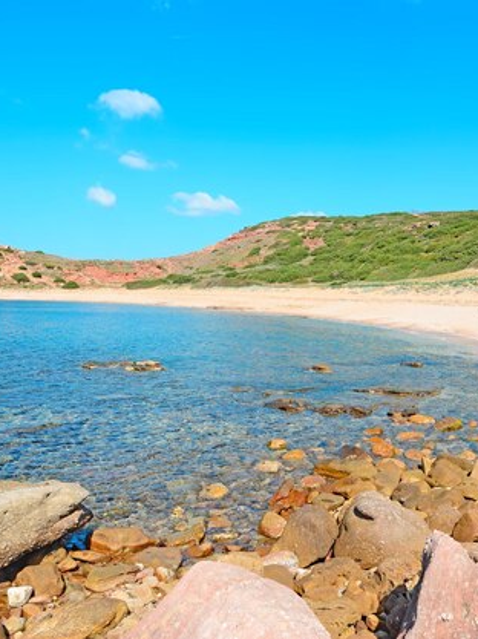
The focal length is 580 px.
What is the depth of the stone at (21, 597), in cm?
577.0
